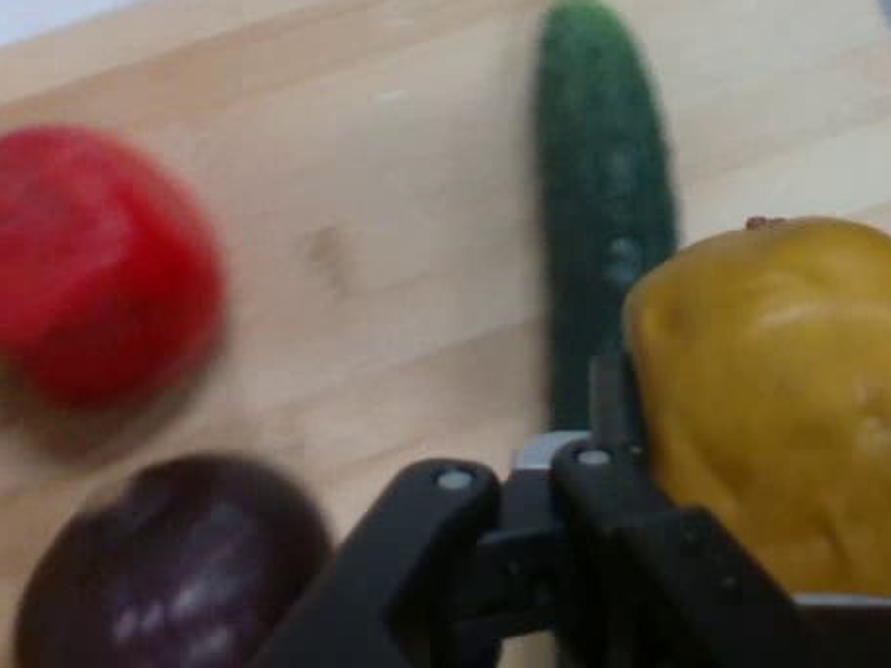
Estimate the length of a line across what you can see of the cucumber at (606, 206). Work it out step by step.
Physical size: about 3.6 cm
Endpoints: (541, 210), (675, 203)
Size in pixels = sqrt((675 - 541)^2 + (210 - 203)^2) = 134 px
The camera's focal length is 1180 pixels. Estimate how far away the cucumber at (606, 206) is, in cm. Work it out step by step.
Distance = focal length * physical size / size in pixels = 1180 * 3.6 / 134 = 31.7 cm
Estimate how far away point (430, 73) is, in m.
0.37
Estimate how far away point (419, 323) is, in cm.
35.7
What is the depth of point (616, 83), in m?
0.32
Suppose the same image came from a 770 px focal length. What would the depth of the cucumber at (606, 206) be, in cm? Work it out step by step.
Distance = focal length * physical size / size in pixels = 770 * 3.6 / 134 = 20.7 cm
